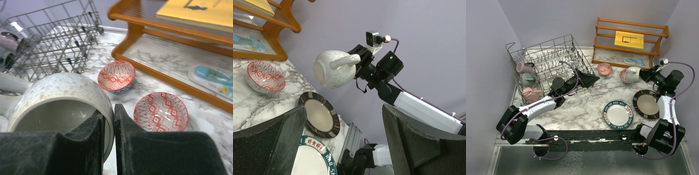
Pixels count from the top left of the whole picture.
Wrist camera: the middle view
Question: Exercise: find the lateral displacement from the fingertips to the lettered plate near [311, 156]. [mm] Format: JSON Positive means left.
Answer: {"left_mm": 114}

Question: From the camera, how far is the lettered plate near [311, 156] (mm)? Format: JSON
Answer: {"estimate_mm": 438}

